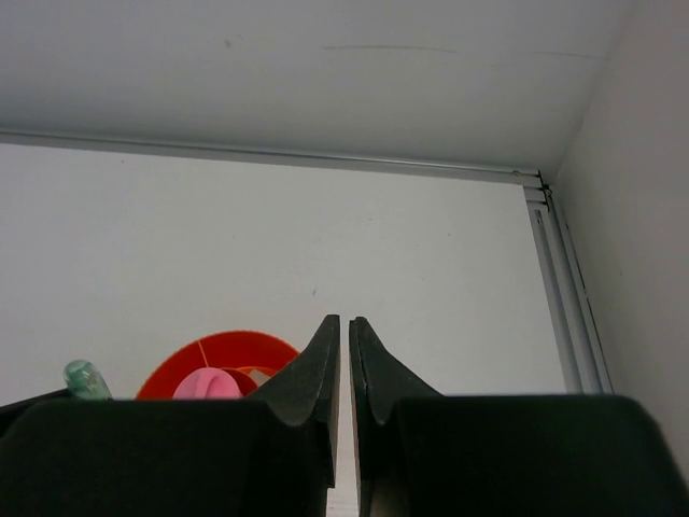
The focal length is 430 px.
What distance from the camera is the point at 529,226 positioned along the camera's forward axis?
55.9 cm

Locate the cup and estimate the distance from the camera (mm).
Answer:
[172,374], 342 mm

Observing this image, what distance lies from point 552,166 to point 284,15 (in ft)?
1.463

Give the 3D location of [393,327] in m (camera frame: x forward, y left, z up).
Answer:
(0.466, -0.045, -0.070)

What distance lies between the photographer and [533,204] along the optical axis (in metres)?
0.603

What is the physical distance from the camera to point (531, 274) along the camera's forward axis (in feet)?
1.680

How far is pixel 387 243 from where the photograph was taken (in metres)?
0.537

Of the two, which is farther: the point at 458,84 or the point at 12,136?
the point at 12,136

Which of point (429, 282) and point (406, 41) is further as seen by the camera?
point (406, 41)

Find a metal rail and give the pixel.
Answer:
[560, 280]

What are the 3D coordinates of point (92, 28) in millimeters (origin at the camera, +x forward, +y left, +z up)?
(566, 352, 318)

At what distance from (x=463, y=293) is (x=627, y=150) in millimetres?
246

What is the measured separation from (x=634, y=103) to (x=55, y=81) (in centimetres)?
78.4

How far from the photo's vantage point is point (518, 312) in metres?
0.480

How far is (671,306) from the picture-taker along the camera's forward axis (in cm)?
38.5

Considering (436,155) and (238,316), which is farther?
(436,155)

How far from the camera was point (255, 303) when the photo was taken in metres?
0.481

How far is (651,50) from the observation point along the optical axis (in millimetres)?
446

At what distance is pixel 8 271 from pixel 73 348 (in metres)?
0.153
